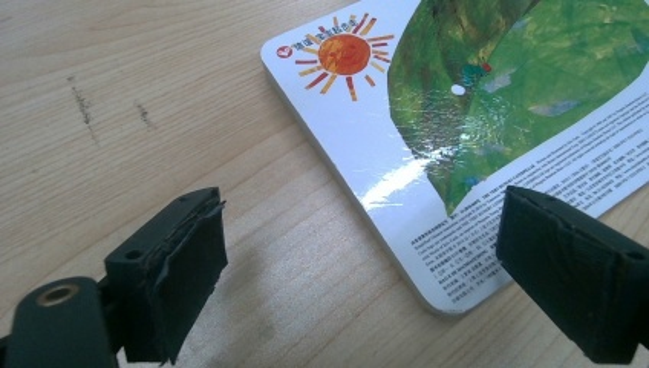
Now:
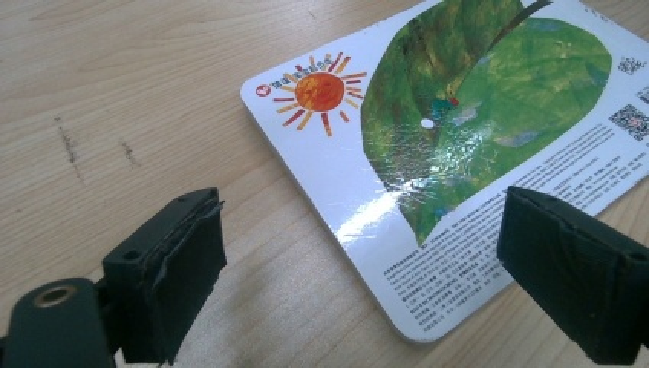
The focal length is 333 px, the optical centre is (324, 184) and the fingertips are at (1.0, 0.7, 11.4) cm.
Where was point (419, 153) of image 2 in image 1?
[449, 120]
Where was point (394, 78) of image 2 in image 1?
[422, 42]
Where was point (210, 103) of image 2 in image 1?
[228, 65]
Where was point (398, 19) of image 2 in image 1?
out of view
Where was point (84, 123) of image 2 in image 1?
[98, 83]
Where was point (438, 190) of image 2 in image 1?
[469, 160]
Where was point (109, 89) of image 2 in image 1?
[123, 49]
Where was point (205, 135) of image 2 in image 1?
[223, 99]
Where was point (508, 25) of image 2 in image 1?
out of view
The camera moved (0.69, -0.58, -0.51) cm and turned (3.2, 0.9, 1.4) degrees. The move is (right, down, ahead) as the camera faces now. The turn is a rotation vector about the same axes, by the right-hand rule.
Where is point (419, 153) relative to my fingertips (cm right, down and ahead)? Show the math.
In image 1: (449, 120)
Lens distortion: small
Without the rotation = (449, 120) rotated by (-3.2, -0.9, -1.4) degrees = (441, 136)
Parallax in x = 441 - 419 = 22 px
Pixels from centre = 441 - 324 = 117 px
Depth = (focal length · move right - pixels from centre · move ahead) / parallax = (333 · 0.69 - 117 · (-0.51)) / 22 = (229.77 - (-59.67)) / 22 = 289.44 / 22 = 13.2 cm
Right of the camera = (x - centre x) · depth / focal length = (419 - 324) · 13.2 / 333 = 3.8 cm
Down from the camera = (y - centre y) · depth / focal length = (153 - 184) · 13.2 / 333 = -1.2 cm
Offset = (right, down, depth) - fingertips = (3.8, -1.2, 13.2) - (1.0, 0.7, 11.4) = (2.8, -1.9, 1.8) cm
Would the fingertips close on that exact spot? no
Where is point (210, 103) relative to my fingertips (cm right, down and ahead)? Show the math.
In image 1: (228, 65)
Lens distortion: small
Without the rotation = (228, 65) rotated by (-3.2, -0.9, -1.4) degrees = (221, 87)
Parallax in y = 87 - 103 = -16 px
Pixels from centre = 87 - 184 = -97 px
Depth = (focal length · move down - pixels from centre · move ahead) / parallax = (333 · (-0.58) - (-97) · (-0.51)) / (-16) = (-193.14 - 49.47) / (-16) = -242.61 / (-16) = 15.2 cm
Right of the camera = (x - centre x) · depth / focal length = (210 - 324) · 15.2 / 333 = -5.2 cm
Down from the camera = (y - centre y) · depth / focal length = (103 - 184) · 15.2 / 333 = -3.7 cm
Offset = (right, down, depth) - fingertips = (-5.2, -3.7, 15.2) - (1.0, 0.7, 11.4) = (-6.2, -4.4, 3.8) cm
Would the fingertips close on that exact spot? no
